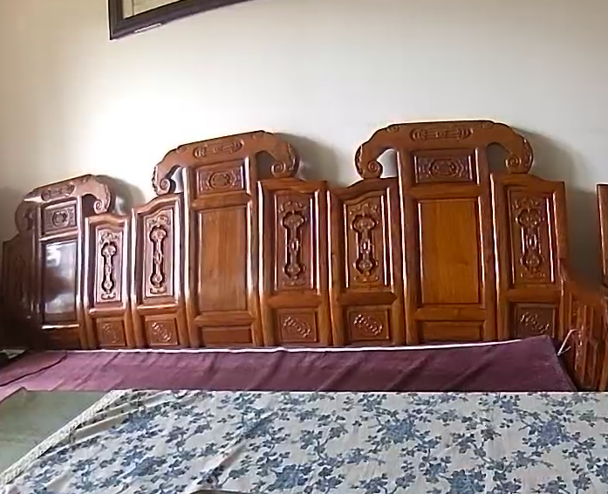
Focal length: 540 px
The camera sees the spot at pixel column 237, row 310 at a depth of 1.69 m.
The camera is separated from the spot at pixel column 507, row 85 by 1.50 m.
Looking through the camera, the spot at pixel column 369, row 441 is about 0.74 m away.
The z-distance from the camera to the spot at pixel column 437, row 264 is 1.52 m.
